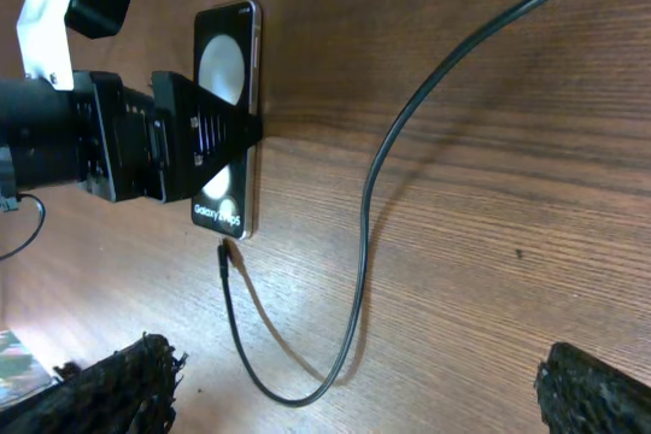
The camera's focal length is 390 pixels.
Query: Approach-axis distance from fingertips to the phone, please. [metres]
Result: 0.23
Query: What two moves in the plane at right angles to the fingers would put the TCP in line with the phone? [metres] Positive means right and down.
Result: -0.10, -0.08
